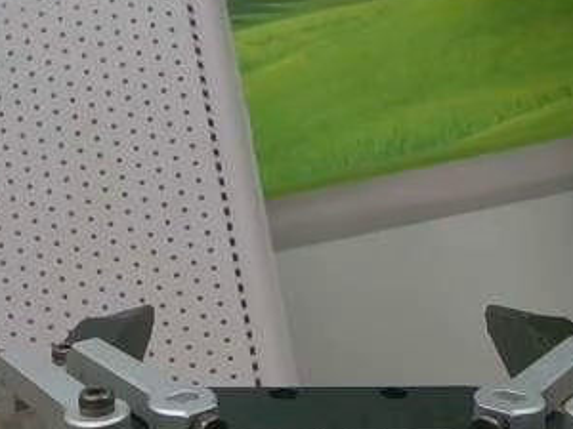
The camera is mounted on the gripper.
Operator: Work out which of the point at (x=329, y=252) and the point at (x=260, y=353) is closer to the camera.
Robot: The point at (x=260, y=353).
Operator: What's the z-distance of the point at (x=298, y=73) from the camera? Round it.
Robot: 121 centimeters.
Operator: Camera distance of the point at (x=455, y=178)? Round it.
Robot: 119 centimeters.
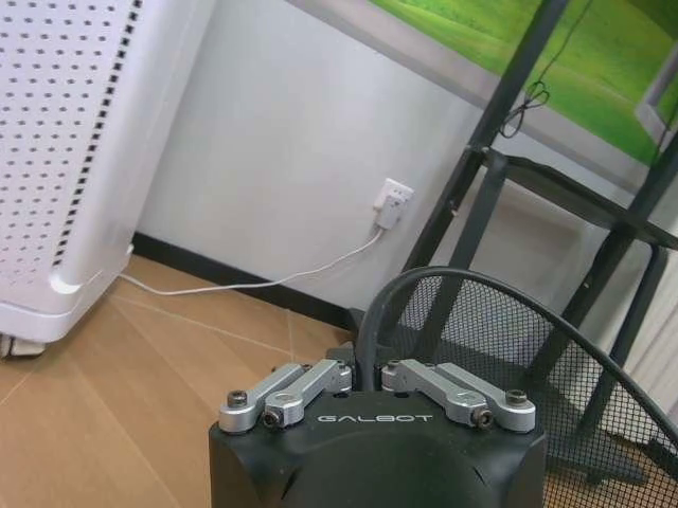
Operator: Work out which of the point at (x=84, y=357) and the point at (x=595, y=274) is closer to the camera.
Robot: The point at (x=84, y=357).
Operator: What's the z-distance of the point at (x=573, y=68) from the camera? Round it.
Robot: 107 centimeters.
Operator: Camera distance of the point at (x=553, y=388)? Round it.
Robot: 125 centimeters.
